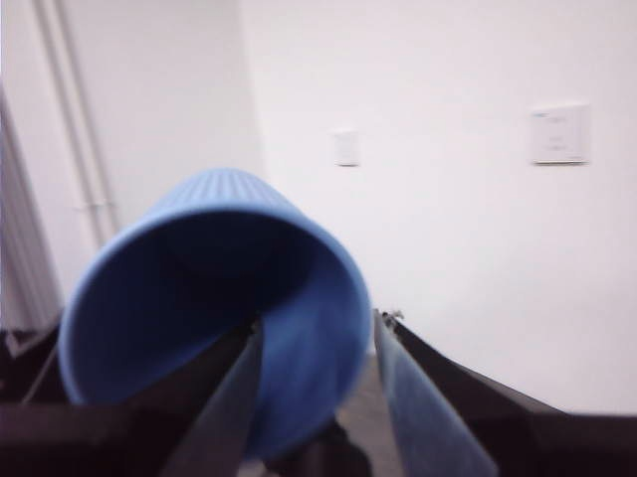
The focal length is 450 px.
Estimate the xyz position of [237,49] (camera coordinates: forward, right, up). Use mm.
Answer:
(1391, -275, 582)

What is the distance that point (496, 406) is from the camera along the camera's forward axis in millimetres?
82

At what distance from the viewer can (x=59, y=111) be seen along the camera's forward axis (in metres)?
1.18

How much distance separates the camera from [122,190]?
130.0cm

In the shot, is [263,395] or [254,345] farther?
[263,395]

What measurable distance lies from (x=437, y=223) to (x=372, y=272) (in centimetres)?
27.3

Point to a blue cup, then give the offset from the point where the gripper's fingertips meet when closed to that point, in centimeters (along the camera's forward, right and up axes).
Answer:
[215,298], offset (5.2, -4.6, 0.0)

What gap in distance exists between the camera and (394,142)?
1018mm

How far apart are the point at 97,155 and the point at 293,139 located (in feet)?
1.80

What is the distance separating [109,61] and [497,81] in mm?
1012

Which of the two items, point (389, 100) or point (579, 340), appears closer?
point (579, 340)

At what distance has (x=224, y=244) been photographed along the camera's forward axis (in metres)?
0.20

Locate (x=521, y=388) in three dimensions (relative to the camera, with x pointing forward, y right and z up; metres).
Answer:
(0.909, 0.392, -0.305)

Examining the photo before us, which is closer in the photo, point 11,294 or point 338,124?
point 338,124

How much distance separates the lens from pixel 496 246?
0.87 metres

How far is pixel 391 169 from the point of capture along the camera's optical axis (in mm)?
1044

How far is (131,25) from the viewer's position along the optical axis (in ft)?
4.06

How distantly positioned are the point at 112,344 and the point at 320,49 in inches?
44.88
